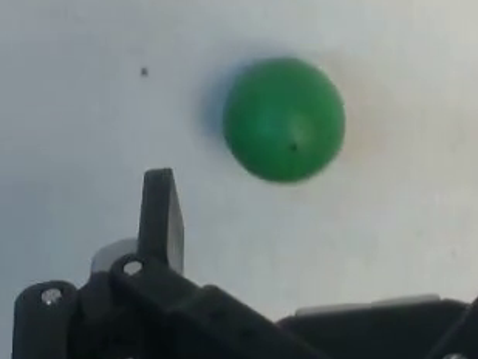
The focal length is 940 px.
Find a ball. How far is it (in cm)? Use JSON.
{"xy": [283, 119], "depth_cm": 31.9}
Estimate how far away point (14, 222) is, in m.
0.391
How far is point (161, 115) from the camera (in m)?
0.361
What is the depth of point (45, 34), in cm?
34.4
